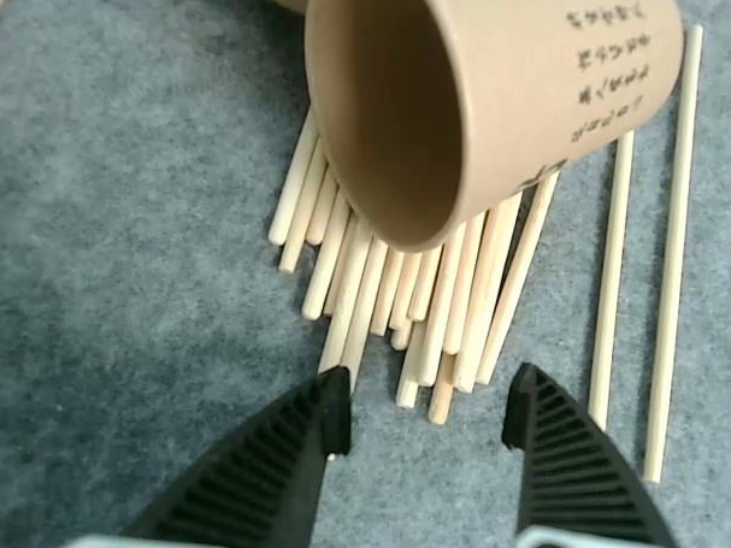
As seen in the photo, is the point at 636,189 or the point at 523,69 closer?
the point at 523,69

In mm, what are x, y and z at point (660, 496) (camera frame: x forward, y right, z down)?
(172, 95, 72)

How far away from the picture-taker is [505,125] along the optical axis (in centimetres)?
11.8

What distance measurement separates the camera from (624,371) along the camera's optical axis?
0.604ft

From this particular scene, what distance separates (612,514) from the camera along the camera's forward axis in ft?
0.28

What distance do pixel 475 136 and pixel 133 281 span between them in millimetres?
106

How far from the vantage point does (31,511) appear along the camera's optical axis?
0.447 feet

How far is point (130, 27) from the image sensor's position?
186mm

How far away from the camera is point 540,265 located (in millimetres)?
190

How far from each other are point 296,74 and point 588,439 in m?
0.15

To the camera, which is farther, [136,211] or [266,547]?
[136,211]

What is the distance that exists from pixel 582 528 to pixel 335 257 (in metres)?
0.11

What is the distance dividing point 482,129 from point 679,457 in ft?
0.45

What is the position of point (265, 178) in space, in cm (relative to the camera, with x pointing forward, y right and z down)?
(17.9, -3.3, -3.1)

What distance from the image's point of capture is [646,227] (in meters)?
0.21

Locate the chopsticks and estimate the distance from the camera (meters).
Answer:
[407, 302], 0.166 meters

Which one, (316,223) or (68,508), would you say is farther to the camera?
(316,223)

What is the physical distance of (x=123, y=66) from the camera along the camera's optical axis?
0.18m
